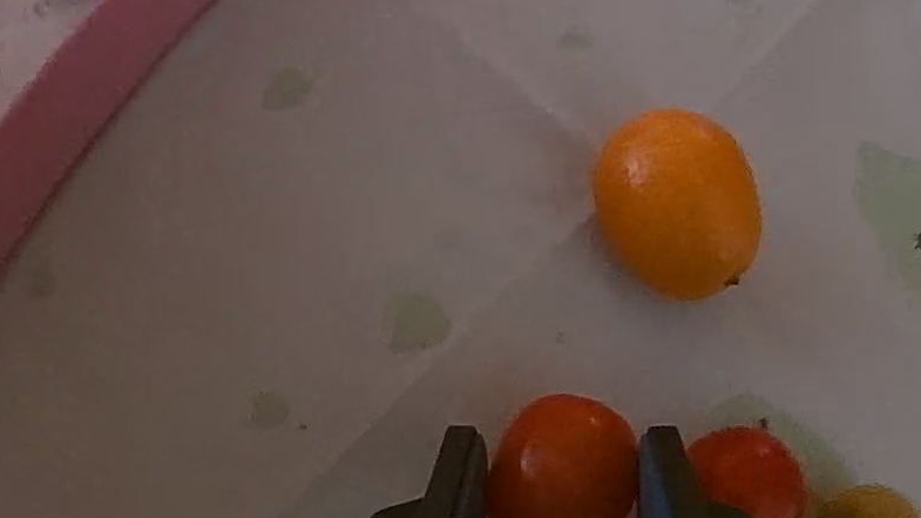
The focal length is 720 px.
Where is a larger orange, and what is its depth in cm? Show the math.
Position in the image: (678, 203)
Opposite edges: (659, 109), (692, 300)
Apparent size = sqrt((692 - 659)^2 + (300 - 109)^2) = 194 px
True size ≈ 4.0 cm
Depth = focal length * true size / apparent size = 720 * 4.0 / 194 = 14.8 cm
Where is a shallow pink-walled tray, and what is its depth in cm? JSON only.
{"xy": [107, 94], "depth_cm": 13.5}
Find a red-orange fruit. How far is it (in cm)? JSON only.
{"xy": [559, 488], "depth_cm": 11.4}
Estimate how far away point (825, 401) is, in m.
0.154
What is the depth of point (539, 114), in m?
0.169
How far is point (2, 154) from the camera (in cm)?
10.7
